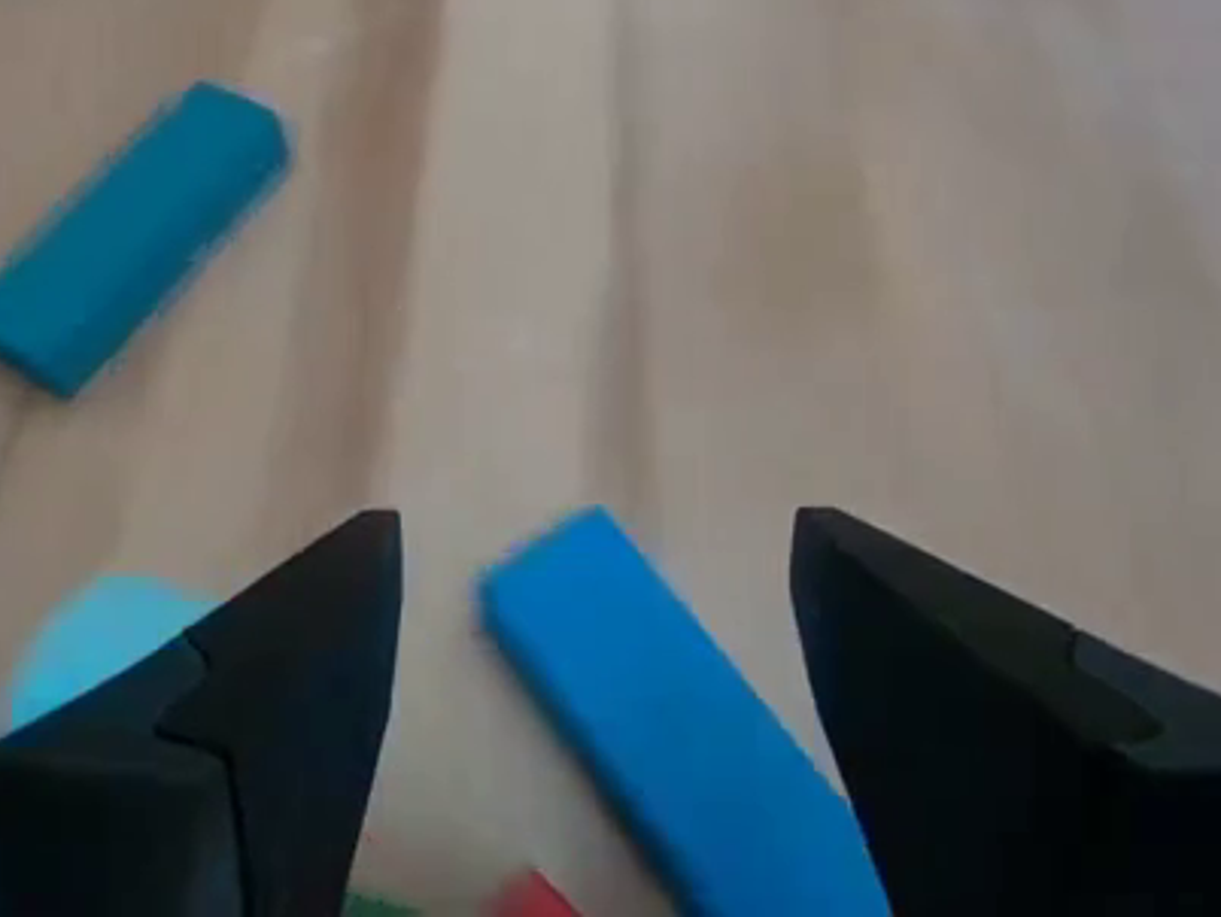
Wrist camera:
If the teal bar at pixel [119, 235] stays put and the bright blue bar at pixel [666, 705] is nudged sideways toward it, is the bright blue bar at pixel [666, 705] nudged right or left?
left
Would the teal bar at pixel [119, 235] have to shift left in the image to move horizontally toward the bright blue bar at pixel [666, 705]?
no
